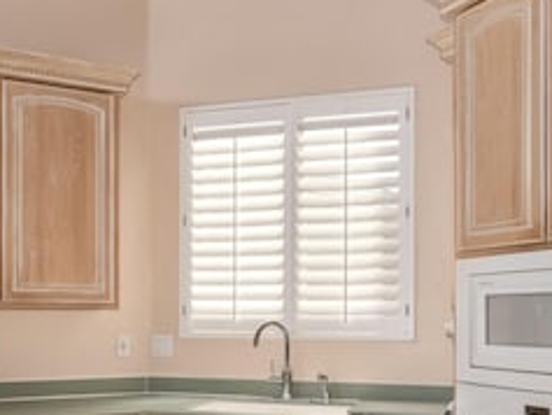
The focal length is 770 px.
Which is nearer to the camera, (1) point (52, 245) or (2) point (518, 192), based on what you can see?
(2) point (518, 192)

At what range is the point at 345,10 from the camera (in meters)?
3.86

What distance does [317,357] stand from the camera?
3.68 meters

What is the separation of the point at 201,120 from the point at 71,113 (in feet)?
2.36

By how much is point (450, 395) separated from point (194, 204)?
157 centimetres

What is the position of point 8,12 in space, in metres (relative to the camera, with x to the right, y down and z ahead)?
(-1.32, -0.94, 3.90)

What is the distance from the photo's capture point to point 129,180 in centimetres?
403

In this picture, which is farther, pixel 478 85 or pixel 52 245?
pixel 52 245

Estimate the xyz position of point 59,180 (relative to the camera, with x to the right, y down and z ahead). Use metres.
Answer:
(-0.98, -0.11, 3.49)

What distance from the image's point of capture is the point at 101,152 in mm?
3626

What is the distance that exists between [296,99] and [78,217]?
120cm

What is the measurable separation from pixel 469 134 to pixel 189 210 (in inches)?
65.0

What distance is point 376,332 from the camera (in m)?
3.59

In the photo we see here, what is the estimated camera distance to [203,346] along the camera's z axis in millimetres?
3879

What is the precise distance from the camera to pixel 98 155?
3.62 m

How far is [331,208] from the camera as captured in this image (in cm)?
373

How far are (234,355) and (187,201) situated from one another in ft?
2.70

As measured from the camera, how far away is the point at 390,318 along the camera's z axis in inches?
141

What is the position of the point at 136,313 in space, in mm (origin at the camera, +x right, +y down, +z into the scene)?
(-734, 559, 3966)

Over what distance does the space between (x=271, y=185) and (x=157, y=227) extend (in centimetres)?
67

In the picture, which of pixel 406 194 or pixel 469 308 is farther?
pixel 406 194
